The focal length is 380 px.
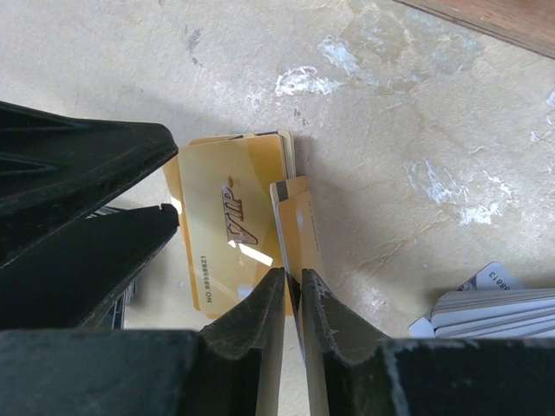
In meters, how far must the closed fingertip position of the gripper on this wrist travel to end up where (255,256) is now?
0.038

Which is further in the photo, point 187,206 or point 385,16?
point 187,206

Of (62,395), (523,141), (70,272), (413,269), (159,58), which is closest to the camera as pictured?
(62,395)

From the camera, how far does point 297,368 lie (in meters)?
0.208

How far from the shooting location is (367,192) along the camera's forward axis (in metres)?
0.180

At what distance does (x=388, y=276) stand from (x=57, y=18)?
240mm

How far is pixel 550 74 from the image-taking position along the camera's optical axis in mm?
147

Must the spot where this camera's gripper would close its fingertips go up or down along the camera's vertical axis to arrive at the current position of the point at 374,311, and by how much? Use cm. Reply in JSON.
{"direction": "down", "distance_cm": 2.4}

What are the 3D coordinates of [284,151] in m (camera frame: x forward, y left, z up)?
(0.172, -0.004, 0.026)

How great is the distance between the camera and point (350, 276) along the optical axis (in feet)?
0.622

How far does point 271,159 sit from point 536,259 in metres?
0.125

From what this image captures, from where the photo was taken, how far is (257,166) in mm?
174

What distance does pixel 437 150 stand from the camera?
6.55 inches

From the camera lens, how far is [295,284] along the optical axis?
142 millimetres

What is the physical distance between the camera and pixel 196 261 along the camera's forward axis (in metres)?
0.194

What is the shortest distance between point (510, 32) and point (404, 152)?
6.1 centimetres

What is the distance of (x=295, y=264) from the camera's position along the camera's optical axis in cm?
14.6

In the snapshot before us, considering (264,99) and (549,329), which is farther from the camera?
(264,99)

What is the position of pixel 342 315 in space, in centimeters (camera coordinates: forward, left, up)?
(9.2, -1.6, -2.7)

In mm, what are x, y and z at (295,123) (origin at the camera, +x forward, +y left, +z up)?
(188, -9, 42)

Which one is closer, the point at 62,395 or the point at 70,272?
the point at 62,395

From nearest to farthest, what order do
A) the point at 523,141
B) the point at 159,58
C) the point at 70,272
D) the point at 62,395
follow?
the point at 62,395, the point at 70,272, the point at 523,141, the point at 159,58

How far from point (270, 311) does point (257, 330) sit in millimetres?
15

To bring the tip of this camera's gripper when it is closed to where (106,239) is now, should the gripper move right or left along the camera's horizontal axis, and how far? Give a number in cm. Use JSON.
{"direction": "left", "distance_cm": 6.7}

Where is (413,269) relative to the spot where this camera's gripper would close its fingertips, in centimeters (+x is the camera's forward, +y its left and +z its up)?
(3.0, -6.0, -0.2)

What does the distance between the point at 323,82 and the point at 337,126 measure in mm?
22
